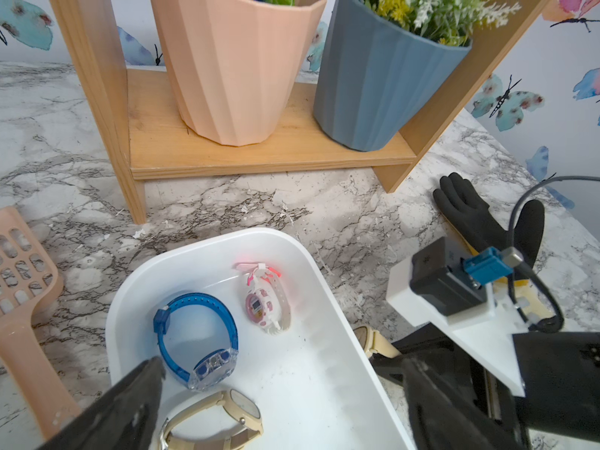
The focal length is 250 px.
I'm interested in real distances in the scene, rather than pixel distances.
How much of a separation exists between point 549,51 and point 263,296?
0.804 m

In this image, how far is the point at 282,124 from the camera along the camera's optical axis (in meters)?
0.305

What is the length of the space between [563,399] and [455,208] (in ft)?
1.020

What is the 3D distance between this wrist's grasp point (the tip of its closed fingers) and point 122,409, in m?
0.052

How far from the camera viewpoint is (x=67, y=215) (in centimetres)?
24.4

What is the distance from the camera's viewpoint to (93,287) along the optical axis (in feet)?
0.718

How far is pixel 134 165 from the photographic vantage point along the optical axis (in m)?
0.211

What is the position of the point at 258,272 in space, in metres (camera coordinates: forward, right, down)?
(0.252, -0.043, 0.046)

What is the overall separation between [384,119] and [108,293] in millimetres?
320

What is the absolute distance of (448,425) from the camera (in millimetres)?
69

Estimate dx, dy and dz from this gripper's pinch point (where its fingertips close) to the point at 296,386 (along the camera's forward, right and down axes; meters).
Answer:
(0.137, 0.003, 0.088)

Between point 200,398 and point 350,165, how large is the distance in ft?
0.909

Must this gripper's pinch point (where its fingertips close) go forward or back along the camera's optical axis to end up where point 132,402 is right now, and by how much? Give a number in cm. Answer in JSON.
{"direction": "back", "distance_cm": 1.7}

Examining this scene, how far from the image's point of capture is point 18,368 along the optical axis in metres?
0.162

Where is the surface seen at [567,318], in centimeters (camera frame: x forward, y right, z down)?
(39.1, 38.1, 12.6)

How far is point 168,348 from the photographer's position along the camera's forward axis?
210 millimetres

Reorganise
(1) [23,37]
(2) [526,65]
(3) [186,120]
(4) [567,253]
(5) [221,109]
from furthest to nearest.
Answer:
(2) [526,65]
(4) [567,253]
(1) [23,37]
(3) [186,120]
(5) [221,109]

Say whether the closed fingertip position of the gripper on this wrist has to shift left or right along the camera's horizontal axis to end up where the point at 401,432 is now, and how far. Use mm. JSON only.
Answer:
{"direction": "right", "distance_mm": 79}

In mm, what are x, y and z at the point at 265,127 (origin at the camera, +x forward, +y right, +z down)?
(252, -36, -91)

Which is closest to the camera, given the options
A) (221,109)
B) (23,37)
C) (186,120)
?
(221,109)

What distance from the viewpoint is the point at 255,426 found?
0.182m

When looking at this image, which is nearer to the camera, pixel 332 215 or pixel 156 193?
pixel 156 193

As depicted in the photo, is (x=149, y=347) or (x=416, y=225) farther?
(x=416, y=225)

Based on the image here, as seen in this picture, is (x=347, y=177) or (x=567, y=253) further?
(x=567, y=253)

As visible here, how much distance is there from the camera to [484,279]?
0.142 meters

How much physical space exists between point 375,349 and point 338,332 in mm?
31

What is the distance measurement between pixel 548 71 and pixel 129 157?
0.846 metres
